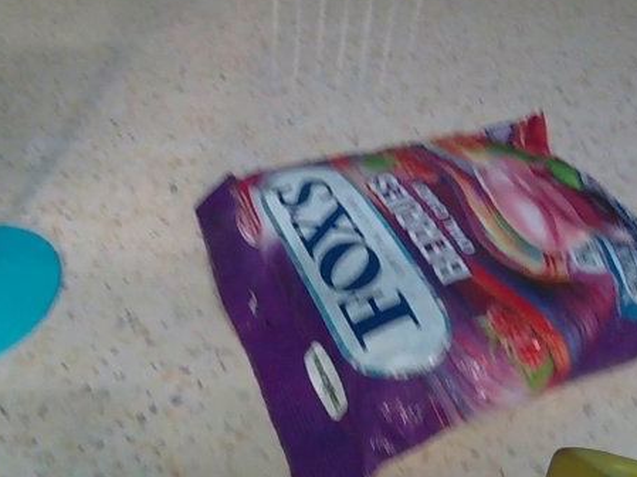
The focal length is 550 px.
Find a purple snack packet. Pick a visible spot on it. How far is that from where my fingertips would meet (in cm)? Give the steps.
Where the fingertips would meet: pixel (265, 476), depth: about 9.3 cm
Purple snack packet: pixel (410, 288), depth: about 17.3 cm
Forward = object depth - fingertip depth = 17.3 - 9.3 = 8.0 cm
Right of the fingertips: about 4.6 cm
Down from the fingertips: about -2.9 cm
Distance = sqrt(forward^2 + right^2 + down^2) = sqrt(8.0^2 + 4.6^2 + (-2.9)^2) = 9.7 cm
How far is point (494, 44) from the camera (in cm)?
35.2
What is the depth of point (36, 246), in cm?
22.8
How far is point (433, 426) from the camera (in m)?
0.156
